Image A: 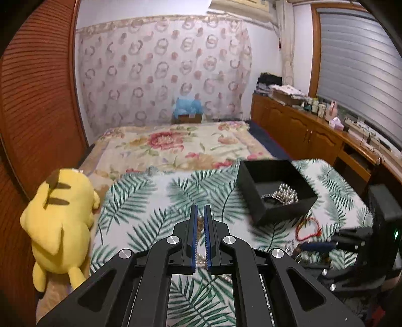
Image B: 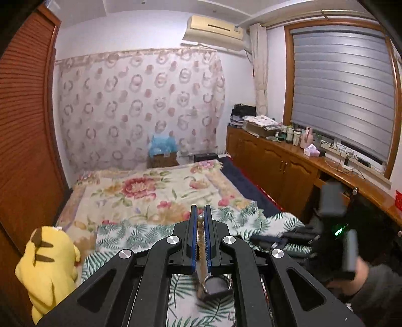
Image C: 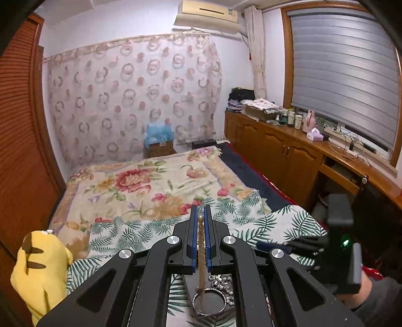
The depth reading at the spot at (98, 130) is 155.8 cm.
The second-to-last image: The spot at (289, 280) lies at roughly 4.6 cm from the camera.
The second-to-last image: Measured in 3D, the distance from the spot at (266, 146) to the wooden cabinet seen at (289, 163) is 35.3 cm.
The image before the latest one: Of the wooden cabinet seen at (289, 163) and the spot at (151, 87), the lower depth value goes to the wooden cabinet seen at (289, 163).
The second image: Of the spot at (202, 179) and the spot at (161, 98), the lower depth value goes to the spot at (202, 179).
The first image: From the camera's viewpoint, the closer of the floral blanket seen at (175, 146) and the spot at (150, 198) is the spot at (150, 198).
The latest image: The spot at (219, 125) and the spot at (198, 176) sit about 137.4 cm from each other.
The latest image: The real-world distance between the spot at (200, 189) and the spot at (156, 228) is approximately 37.1 cm.
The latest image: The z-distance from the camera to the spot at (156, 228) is 67.5 cm.
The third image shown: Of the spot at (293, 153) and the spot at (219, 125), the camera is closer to the spot at (293, 153).
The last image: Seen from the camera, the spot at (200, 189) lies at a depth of 94.7 cm.
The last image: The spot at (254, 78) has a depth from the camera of 173.4 cm.
